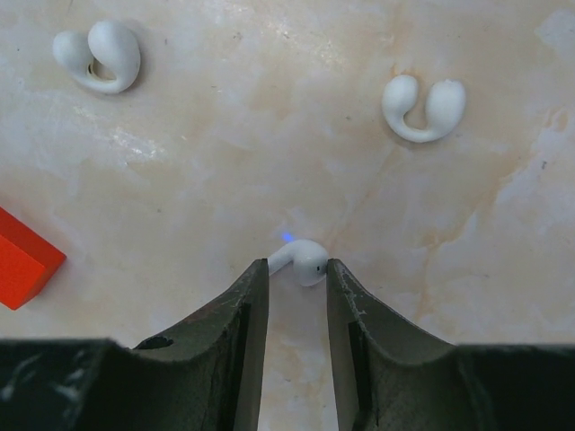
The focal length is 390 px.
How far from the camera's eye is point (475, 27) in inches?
5.17

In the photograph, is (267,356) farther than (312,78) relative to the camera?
Yes

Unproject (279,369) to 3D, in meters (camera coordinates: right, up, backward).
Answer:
(-0.003, -0.069, -0.173)

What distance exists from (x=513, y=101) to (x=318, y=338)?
0.397ft

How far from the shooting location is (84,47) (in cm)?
13.4

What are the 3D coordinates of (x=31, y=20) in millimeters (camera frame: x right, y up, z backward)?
(-90, 69, -141)

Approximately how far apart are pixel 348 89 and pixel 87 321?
14.6cm

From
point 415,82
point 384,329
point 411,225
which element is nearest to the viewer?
point 384,329

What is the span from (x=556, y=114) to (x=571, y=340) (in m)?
0.098

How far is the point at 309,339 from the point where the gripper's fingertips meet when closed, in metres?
0.038

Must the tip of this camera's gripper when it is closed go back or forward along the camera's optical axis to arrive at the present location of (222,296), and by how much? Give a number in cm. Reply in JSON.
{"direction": "back", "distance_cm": 4.1}

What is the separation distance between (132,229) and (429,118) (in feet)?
0.398

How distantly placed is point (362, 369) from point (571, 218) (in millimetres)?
129

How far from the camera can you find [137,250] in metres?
0.162

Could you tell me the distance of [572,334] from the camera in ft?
0.523

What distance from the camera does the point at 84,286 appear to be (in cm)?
16.8

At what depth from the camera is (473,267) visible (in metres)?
0.154

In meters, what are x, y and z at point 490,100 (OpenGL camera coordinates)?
(0.074, 0.042, -0.137)

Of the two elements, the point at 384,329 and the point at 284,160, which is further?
the point at 284,160

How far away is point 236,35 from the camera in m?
0.138

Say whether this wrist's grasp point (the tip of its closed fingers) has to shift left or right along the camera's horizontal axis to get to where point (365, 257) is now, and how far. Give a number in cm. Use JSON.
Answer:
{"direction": "right", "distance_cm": 2.8}

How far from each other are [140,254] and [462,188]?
5.17 inches

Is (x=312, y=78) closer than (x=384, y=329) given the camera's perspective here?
No

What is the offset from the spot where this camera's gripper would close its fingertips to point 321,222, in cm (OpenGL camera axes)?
(1.0, 1.9, -0.5)

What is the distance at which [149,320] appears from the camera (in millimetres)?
170

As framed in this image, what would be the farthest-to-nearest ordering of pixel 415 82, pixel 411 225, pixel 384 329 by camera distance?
1. pixel 411 225
2. pixel 415 82
3. pixel 384 329

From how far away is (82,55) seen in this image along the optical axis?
0.134 meters
